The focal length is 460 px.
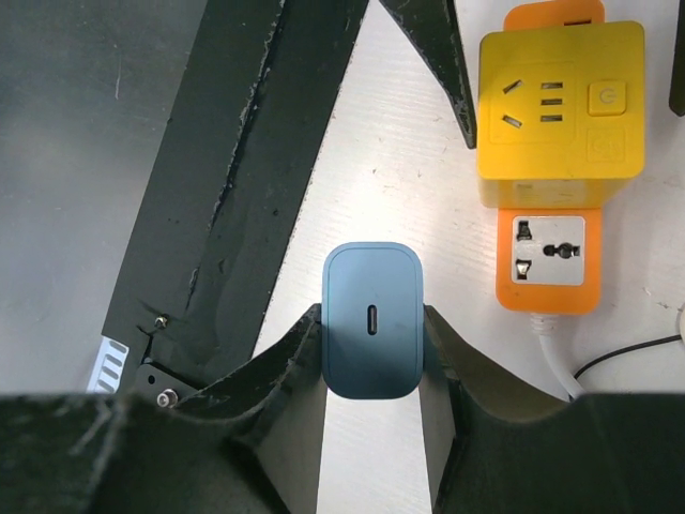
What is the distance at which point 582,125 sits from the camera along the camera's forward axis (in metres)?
0.161

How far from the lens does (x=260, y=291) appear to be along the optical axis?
1.027 ft

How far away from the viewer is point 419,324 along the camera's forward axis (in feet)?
0.415

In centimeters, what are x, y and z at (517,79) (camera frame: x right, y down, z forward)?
(6.6, -6.7, 17.0)

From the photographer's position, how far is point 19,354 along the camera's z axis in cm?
39.8

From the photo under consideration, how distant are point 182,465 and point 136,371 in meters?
0.333

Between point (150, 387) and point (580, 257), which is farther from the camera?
point (150, 387)

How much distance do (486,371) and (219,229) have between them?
26.9 centimetres

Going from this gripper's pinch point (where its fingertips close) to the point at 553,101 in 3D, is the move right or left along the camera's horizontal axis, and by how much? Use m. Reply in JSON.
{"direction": "right", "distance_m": 0.067}

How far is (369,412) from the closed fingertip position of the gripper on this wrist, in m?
0.148

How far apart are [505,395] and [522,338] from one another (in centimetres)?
18.7

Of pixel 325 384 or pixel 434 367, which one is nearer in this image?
pixel 434 367

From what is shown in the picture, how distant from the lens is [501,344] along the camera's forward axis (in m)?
0.250

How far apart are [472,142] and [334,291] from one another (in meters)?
0.108

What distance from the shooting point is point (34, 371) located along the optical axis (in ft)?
1.281

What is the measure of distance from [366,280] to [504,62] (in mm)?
107

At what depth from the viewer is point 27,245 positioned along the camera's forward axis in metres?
0.403

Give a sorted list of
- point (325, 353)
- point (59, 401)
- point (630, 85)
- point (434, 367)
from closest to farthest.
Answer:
1. point (59, 401)
2. point (434, 367)
3. point (325, 353)
4. point (630, 85)

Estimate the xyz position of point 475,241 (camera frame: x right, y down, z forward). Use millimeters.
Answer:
(77, -9, 259)

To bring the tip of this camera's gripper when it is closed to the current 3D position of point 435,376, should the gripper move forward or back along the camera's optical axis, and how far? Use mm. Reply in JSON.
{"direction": "back", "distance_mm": 45}

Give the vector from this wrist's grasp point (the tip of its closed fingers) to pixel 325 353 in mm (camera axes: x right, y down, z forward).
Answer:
(-15, 8, -21)

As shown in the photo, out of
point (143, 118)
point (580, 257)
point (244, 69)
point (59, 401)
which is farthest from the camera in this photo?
point (143, 118)

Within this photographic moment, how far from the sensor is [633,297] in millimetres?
226

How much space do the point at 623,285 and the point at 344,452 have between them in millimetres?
186

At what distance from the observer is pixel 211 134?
33.6 centimetres

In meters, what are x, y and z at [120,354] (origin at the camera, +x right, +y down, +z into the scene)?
(-0.164, 0.073, 0.355)

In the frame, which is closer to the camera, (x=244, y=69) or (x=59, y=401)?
(x=59, y=401)
